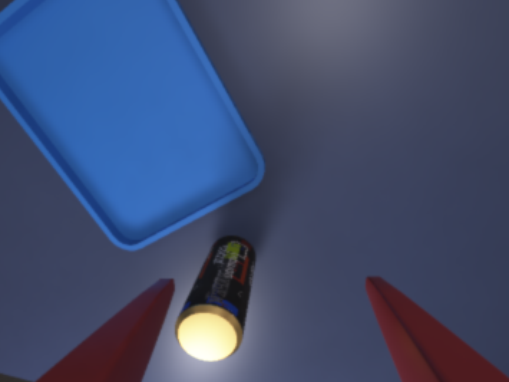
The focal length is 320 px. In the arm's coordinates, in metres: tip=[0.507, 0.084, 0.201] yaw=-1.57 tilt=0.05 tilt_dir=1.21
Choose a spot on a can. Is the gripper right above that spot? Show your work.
Can: at (218, 300)
Going straight down, the gripper lands at: (277, 179)
Error right in the image ≈ -0.043 m
Error up in the image ≈ -0.064 m
Image right, in the arm's axes = (cos(yaw), sin(yaw)) = (cos(-1.57), sin(-1.57)) = (0.001, -1.000)
Image up, in the arm's axes = (-sin(yaw), cos(yaw)) = (1.000, 0.001)
Move = error right × image right + error up × image up = -0.043 × (0.001, -1.000) + (-0.064) × (1.000, 0.001) = (-0.064, 0.043) m
New position = tip + move = (0.507, 0.084) + (-0.064, 0.043) = (0.443, 0.127) m
Length of the move = √((-0.064)² + 0.043²) = 0.077 m
Lined up (within 0.02 m)? 0.077 ≥ 0.02, so no
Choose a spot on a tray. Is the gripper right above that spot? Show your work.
Tray: at (119, 94)
Going straight down, the gripper lands at: (277, 179)
Error right in the image ≈ -0.152 m
Error up in the image ≈ 0.084 m
Image right, in the arm's axes = (cos(yaw), sin(yaw)) = (cos(-1.57), sin(-1.57)) = (0.001, -1.000)
Image up, in the arm's axes = (-sin(yaw), cos(yaw)) = (1.000, 0.001)
Move = error right × image right + error up × image up = -0.152 × (0.001, -1.000) + 0.084 × (1.000, 0.001) = (0.084, 0.152) m
New position = tip + move = (0.507, 0.084) + (0.084, 0.152) = (0.591, 0.236) m
Length of the move = √(0.084² + 0.152²) = 0.174 m
Lined up (within 0.02 m)? 0.174 ≥ 0.02, so no
